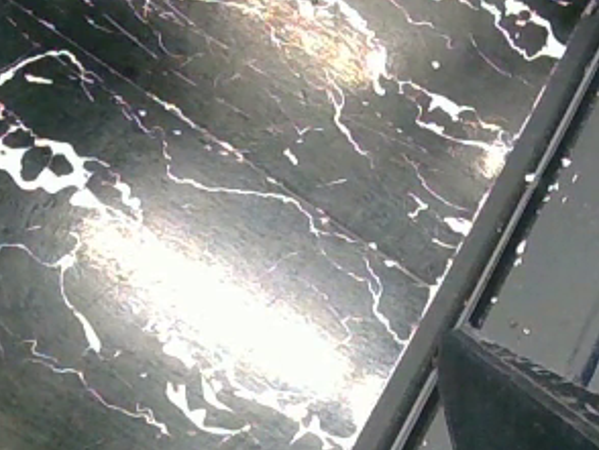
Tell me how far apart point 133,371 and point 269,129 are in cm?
12.2

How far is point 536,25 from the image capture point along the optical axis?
1.336 feet

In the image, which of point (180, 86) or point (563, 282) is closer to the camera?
point (180, 86)

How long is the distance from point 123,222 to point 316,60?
0.12 m

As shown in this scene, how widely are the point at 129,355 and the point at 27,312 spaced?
4.5cm

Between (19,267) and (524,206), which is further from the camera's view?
(524,206)

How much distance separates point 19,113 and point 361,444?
206 mm

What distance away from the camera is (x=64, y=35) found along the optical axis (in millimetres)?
332

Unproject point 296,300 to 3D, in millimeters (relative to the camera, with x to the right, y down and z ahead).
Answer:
(-2, 33, 351)

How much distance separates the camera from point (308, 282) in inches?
13.93

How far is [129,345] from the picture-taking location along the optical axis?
32.6 centimetres

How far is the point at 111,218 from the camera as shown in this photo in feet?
1.08

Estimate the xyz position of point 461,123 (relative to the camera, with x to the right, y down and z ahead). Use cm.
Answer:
(7.6, -4.8, 38.7)

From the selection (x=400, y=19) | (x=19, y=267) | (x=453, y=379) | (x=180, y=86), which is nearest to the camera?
(x=453, y=379)

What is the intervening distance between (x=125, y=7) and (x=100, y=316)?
0.441 ft

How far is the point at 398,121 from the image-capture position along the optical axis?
37.7 centimetres

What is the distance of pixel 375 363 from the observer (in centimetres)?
36.0

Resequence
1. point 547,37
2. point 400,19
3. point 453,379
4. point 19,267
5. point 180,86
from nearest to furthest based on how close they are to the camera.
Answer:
point 453,379 → point 19,267 → point 180,86 → point 400,19 → point 547,37

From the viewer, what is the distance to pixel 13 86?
0.32m

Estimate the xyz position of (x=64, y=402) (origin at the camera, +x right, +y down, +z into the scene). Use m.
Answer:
(-0.096, 0.072, 0.315)

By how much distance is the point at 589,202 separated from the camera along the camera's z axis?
402mm

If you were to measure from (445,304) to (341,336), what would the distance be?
0.175ft
